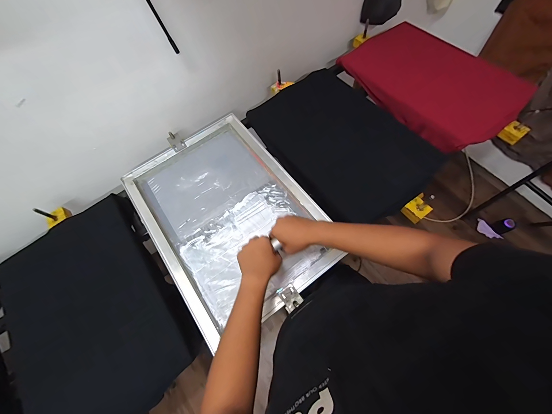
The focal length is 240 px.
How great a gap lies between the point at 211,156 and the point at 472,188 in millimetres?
1786

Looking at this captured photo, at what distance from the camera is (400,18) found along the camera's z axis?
54.64 inches

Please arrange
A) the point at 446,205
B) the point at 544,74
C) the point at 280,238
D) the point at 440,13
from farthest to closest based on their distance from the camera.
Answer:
the point at 446,205 → the point at 440,13 → the point at 544,74 → the point at 280,238

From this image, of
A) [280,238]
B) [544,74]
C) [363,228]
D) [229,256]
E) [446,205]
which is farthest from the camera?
[446,205]

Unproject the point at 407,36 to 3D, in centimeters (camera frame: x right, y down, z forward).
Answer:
(58.9, -76.5, 108.1)

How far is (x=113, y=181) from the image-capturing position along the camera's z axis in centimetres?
104.2

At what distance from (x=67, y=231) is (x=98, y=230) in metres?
0.11

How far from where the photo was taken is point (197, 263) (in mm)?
716

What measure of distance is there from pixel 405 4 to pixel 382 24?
40.6cm

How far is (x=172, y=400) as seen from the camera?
1.27m

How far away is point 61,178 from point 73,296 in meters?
0.46

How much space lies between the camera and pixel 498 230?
1.59 metres

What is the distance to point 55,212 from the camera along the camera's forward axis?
84.2cm

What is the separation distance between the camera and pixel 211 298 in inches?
26.53

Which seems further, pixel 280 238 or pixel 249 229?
pixel 249 229

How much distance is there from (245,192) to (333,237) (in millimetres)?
386

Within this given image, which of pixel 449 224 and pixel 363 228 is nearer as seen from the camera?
pixel 363 228

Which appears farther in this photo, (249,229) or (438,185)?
(438,185)

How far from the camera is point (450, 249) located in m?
0.38

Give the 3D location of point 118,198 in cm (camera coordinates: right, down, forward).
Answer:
(-57.2, -3.1, 87.4)

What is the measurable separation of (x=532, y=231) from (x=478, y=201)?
35.2cm

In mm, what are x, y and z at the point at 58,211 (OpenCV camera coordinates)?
(-765, 17, 850)

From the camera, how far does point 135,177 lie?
2.753ft
